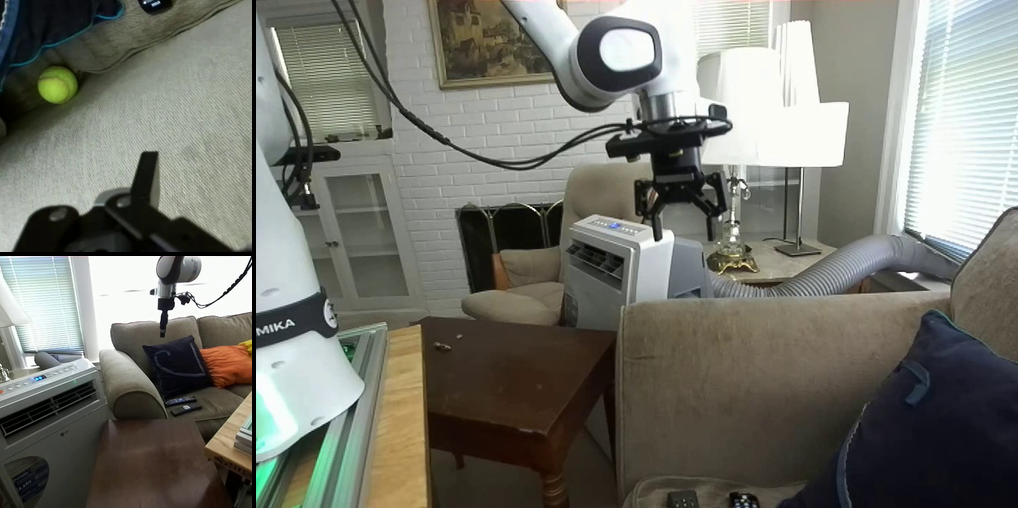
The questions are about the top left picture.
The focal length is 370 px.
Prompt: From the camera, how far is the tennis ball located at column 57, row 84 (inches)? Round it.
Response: 26 inches

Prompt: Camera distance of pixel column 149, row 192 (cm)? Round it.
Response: 13 centimetres

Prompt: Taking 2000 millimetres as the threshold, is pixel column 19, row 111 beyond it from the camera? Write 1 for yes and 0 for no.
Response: 0

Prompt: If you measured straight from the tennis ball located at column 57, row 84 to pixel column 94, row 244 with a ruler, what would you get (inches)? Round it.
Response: 22 inches

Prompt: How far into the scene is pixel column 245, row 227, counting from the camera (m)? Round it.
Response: 0.39 metres

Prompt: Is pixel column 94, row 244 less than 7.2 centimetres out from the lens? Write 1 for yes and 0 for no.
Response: 0

